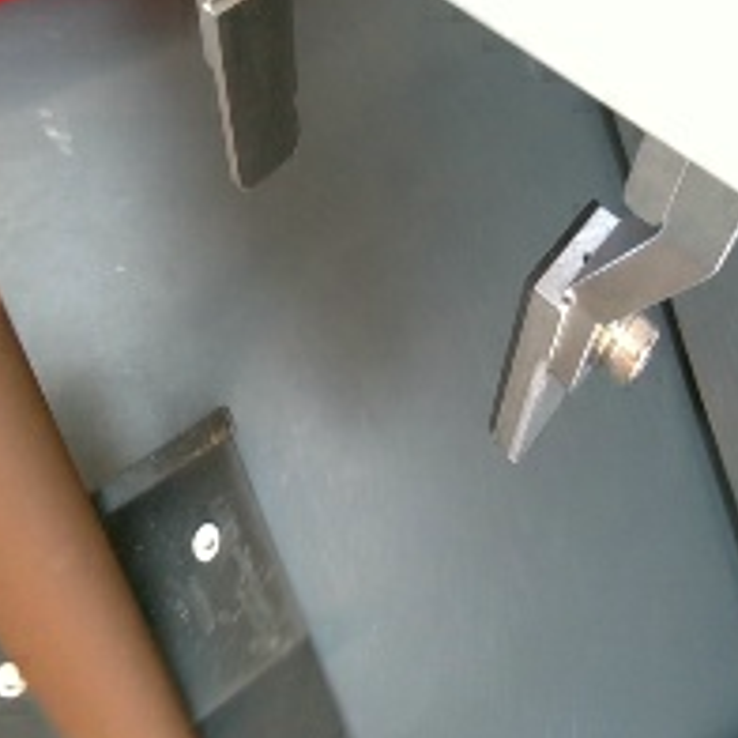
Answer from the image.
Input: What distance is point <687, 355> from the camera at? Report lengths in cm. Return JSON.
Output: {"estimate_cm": 29.6}
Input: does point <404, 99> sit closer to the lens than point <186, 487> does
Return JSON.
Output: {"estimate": false}
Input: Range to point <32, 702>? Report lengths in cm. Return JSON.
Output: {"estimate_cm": 20.4}
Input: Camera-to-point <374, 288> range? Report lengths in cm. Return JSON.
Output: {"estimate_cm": 25.4}
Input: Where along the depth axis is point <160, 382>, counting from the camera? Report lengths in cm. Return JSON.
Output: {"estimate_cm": 22.8}
